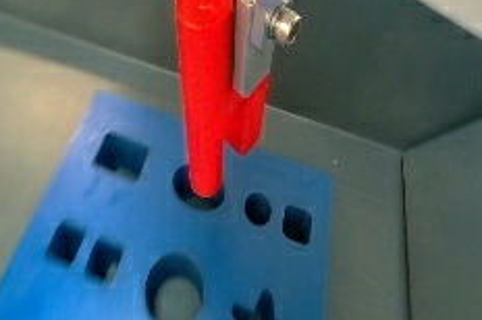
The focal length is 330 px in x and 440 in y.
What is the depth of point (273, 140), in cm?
35.9
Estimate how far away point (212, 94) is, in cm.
13.5
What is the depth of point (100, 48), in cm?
40.5
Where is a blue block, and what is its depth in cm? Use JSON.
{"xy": [119, 219], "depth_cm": 25.7}
